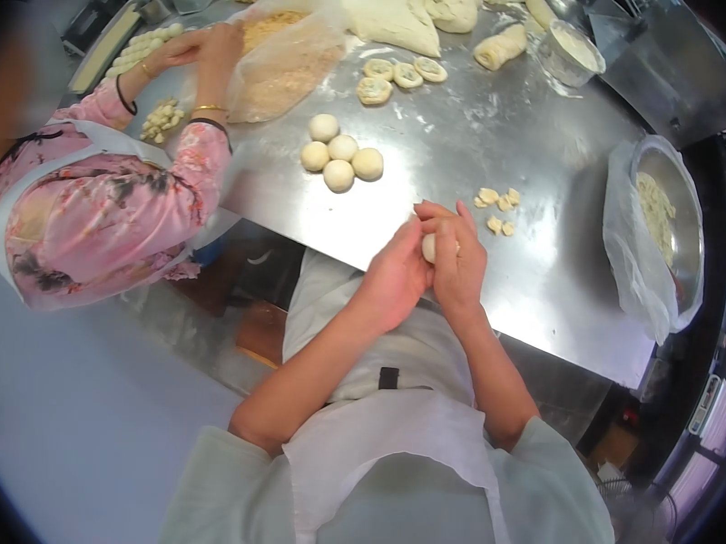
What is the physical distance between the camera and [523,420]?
0.318 meters

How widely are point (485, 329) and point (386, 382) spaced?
148 mm

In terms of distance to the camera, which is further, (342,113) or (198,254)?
(198,254)

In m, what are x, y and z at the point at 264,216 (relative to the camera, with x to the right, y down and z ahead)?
(-0.154, -0.086, 0.410)

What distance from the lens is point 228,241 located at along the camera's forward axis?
614 mm

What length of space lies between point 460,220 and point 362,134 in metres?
0.221

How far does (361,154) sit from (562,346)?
1.561 feet

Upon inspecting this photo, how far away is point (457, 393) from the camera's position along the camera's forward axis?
1.274ft

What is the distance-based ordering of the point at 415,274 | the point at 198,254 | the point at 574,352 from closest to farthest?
the point at 415,274 < the point at 574,352 < the point at 198,254

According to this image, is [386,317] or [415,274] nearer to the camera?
[386,317]

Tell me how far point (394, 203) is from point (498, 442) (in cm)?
40.4

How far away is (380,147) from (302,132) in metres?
0.132

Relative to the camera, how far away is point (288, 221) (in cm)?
41.1

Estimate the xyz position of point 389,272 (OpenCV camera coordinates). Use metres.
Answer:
(0.028, 0.000, 0.291)

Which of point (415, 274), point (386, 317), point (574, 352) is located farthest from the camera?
point (574, 352)

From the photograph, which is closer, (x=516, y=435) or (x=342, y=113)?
(x=516, y=435)

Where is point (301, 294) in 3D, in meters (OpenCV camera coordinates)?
(-0.124, 0.045, 0.555)

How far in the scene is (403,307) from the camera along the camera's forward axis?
0.318 meters

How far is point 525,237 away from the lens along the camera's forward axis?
0.400 meters

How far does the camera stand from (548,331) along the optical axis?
40.2cm

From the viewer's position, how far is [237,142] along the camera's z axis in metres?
0.415

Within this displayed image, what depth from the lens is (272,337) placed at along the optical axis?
1.931ft

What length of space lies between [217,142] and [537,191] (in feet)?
1.645
